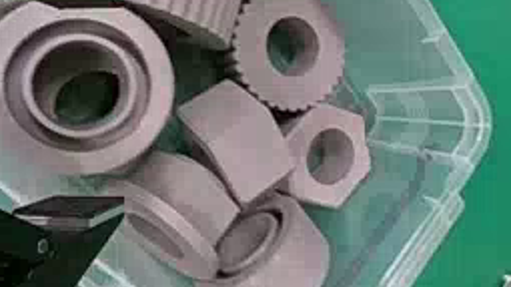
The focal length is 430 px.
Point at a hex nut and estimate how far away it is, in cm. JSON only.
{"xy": [229, 123], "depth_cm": 29.9}
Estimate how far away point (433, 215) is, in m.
0.329
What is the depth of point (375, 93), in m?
0.436
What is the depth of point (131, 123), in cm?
25.1
